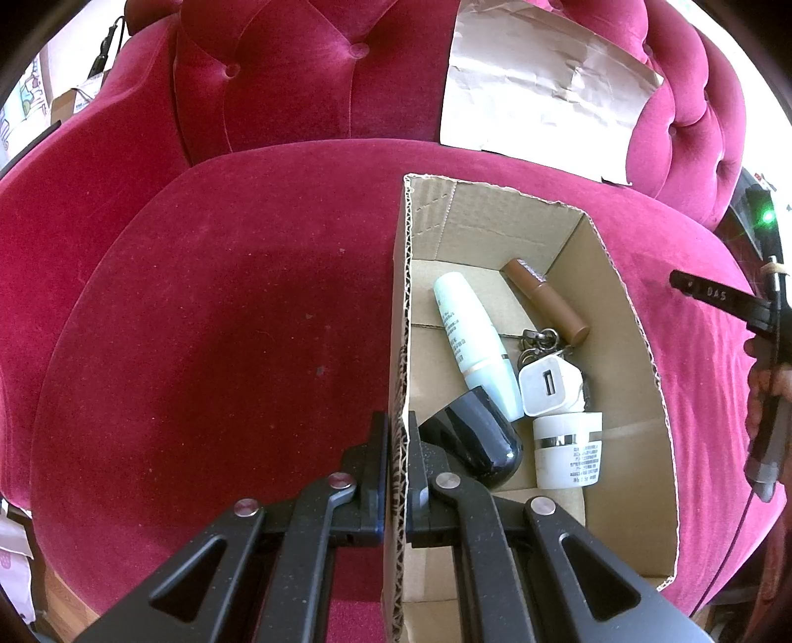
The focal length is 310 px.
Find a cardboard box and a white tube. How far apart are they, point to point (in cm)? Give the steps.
Cardboard box: at (469, 228), depth ≈ 17.9 cm
White tube: at (482, 360), depth ≈ 14.8 cm
Gap across the image ≈ 8.1 cm
Depth gap = 17.9 - 14.8 = 3.1 cm
Straight-line distance = sqrt(gap across the image^2 + depth gap^2) = sqrt(8.1^2 + 3.1^2) = 8.7 cm
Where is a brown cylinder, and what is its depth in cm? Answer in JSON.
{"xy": [532, 284], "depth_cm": 17.9}
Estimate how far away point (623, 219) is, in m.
0.272
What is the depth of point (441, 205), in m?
0.165
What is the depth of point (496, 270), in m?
0.206
